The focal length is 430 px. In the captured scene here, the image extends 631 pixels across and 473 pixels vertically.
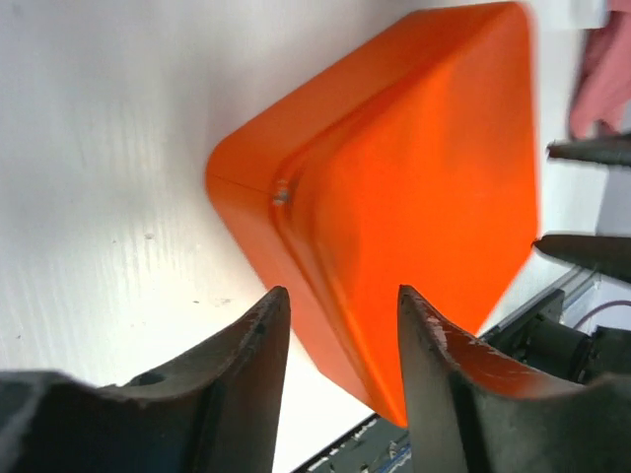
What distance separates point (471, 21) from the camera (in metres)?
0.197

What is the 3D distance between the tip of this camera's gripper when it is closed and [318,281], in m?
0.018

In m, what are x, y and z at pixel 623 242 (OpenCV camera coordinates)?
(0.114, 0.002, 0.148)

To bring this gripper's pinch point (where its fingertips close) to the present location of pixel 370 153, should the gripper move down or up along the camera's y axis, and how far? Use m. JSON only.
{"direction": "up", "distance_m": 0.050}

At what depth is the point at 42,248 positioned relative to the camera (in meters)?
0.159

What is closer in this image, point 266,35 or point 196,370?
point 196,370

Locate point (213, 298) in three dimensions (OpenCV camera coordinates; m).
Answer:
(-0.049, 0.030, 0.211)

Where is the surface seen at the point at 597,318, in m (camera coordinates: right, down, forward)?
(0.511, 0.149, 0.728)

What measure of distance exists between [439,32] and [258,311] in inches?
6.47

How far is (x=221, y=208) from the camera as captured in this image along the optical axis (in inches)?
7.41

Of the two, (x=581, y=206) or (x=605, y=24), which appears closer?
(x=605, y=24)

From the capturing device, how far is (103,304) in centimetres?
17.8

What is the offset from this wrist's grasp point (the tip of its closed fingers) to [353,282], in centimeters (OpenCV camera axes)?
(0.6, -0.1, 2.3)

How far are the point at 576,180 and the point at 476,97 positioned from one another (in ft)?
1.292

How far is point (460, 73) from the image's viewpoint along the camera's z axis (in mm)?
183

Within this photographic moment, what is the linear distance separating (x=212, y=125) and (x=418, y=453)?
0.489 feet

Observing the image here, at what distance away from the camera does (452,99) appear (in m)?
0.183

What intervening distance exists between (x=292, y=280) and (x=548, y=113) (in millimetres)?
354

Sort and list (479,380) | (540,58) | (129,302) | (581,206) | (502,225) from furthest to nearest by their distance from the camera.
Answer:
(581,206) → (540,58) → (502,225) → (129,302) → (479,380)

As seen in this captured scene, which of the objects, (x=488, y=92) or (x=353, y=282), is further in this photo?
(x=488, y=92)

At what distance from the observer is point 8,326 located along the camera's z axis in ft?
0.523

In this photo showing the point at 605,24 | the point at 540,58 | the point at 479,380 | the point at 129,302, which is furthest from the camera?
the point at 605,24

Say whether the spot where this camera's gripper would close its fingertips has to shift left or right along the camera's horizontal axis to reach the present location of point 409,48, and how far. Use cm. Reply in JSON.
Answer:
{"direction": "right", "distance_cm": 3.5}

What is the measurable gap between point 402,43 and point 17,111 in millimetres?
161

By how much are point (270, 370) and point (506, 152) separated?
0.610 feet

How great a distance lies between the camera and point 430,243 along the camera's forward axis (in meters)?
0.203

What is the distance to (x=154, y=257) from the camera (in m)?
0.186
